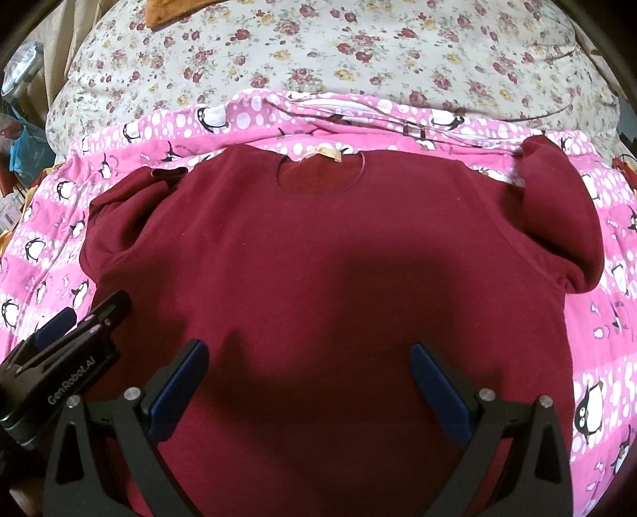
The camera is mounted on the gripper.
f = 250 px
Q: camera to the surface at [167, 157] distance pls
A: Approx. 32.4 cm
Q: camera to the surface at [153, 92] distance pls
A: Approx. 29.0 cm
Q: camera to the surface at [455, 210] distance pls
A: Approx. 16.9 cm
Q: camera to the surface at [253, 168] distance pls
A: Approx. 22.8 cm
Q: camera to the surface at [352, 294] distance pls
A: Approx. 14.0 cm
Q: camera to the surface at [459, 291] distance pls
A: Approx. 12.9 cm
